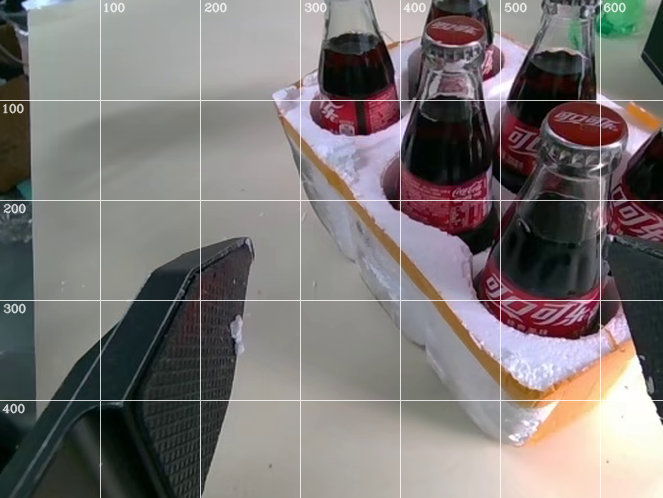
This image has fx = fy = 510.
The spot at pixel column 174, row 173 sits 44.6 cm from the camera.
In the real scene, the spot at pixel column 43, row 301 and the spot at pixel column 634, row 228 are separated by 38.3 cm, point to point.
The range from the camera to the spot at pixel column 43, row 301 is 37.6 cm.
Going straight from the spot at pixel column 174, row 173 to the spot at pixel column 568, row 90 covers 32.4 cm.
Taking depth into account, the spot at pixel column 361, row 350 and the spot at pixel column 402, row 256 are 9.4 cm apart.
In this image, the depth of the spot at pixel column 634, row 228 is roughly 23.1 cm.
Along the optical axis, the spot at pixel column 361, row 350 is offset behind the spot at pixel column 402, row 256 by 7.1 cm.
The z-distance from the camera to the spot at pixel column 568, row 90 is 25.5 cm.
